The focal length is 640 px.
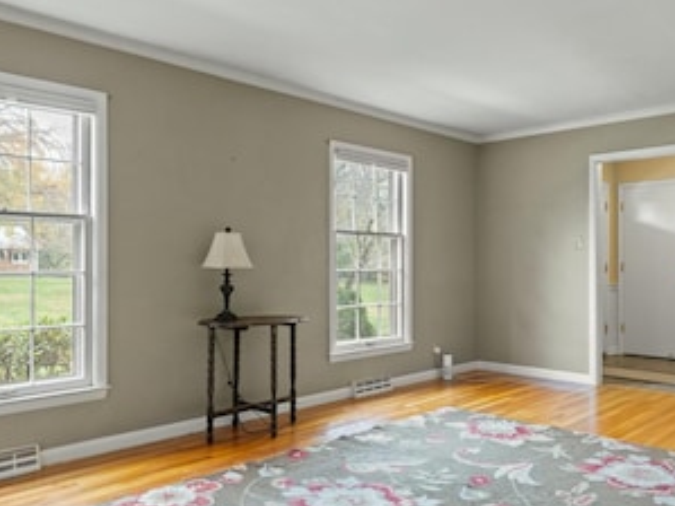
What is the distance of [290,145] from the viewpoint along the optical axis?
5.15 meters

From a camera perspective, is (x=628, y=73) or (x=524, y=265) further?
(x=524, y=265)

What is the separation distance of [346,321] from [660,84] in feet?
10.5

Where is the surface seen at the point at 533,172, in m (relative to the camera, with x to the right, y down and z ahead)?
(2.05, -0.82, 6.50)

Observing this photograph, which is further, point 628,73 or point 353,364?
point 353,364

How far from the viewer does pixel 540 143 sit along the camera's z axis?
6.46 m

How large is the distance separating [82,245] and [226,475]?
1.68 m

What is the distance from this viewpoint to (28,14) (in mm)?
3771

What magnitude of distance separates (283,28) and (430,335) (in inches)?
141

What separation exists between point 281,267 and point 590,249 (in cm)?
308

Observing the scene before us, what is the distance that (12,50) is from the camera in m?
3.74

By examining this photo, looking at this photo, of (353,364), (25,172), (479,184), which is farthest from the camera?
(479,184)

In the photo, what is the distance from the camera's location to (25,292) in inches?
151

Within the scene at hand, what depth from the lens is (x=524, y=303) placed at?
655 cm

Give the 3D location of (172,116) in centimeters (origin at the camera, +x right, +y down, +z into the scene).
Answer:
(-110, -92, 442)

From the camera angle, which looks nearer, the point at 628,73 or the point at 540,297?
the point at 628,73

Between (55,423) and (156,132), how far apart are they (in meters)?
1.93

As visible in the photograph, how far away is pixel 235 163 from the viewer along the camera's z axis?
4772mm

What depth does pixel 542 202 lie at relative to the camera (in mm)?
6411

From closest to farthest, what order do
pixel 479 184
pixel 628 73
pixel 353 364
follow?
pixel 628 73
pixel 353 364
pixel 479 184

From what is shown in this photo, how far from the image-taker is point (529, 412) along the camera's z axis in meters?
4.92

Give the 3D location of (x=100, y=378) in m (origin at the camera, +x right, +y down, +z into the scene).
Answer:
(-1.46, 0.78, 4.03)

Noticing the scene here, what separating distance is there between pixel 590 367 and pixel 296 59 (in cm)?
400
